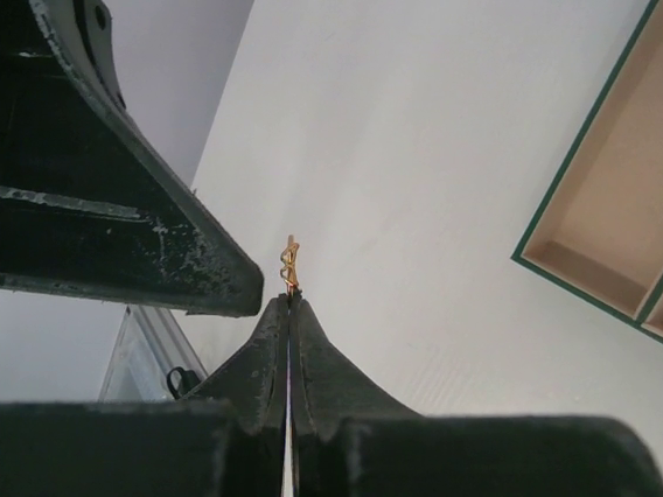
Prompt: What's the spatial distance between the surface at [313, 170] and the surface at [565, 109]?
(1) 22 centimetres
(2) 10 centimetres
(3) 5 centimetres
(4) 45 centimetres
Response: 1

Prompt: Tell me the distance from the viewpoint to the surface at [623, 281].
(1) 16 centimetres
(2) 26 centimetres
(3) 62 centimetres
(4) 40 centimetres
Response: 2

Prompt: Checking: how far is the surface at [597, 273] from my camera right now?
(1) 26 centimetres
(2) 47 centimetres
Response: 1

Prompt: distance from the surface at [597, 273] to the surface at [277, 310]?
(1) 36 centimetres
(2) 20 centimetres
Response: 2

